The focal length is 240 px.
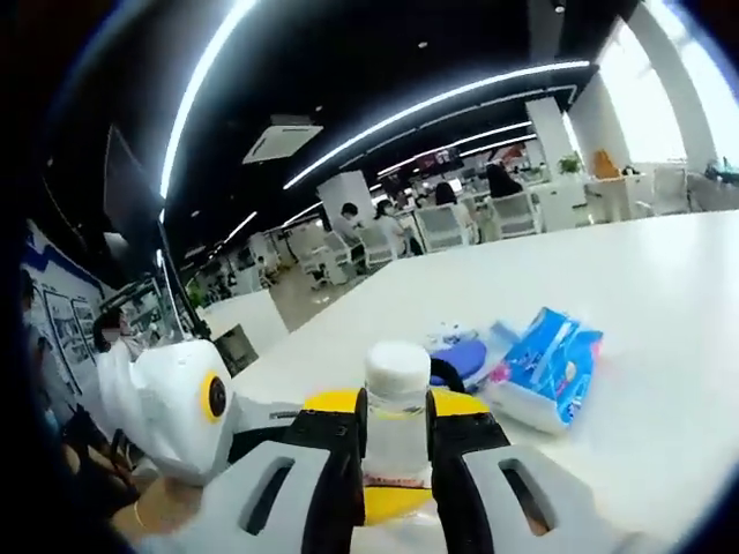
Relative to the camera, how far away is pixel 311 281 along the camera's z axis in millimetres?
5032

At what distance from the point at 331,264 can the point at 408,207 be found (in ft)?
5.03

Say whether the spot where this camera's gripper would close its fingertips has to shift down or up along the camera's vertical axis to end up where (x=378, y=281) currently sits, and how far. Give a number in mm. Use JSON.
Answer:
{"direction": "up", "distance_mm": 52}

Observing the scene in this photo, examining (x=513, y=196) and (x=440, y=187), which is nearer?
(x=513, y=196)

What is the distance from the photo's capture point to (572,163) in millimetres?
2523

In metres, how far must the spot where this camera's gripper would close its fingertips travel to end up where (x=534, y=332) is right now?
0.18

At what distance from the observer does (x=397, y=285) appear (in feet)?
2.70

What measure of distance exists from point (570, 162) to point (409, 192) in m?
2.59

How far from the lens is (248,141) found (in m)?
2.75

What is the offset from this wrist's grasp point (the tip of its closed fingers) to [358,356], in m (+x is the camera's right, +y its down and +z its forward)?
(-0.081, 0.099, 0.354)

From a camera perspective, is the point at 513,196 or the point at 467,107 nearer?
the point at 513,196

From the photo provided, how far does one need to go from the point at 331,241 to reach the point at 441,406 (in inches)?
150.05

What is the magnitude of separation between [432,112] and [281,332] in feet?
16.10

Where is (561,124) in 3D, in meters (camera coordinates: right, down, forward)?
(3.863, -3.580, 3.748)

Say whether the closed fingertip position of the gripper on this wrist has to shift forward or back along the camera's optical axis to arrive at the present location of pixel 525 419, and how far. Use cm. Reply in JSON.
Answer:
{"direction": "forward", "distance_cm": 6.4}

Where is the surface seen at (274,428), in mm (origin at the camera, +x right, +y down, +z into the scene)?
(-92, 115, 148)

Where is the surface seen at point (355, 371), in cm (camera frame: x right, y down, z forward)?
(-7.0, 16.9, 43.2)

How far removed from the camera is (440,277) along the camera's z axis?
753 millimetres

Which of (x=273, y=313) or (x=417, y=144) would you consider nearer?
(x=273, y=313)

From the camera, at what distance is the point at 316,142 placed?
377.0cm

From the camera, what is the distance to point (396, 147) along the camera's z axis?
5123mm

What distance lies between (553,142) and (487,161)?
1.74 m

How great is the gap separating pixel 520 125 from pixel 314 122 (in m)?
4.41

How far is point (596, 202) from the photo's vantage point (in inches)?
106.13

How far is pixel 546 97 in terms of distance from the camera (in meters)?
3.61

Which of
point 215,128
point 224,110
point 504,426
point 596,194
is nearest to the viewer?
point 504,426

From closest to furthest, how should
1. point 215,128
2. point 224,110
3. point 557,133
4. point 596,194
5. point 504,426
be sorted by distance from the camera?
point 504,426 → point 224,110 → point 215,128 → point 596,194 → point 557,133
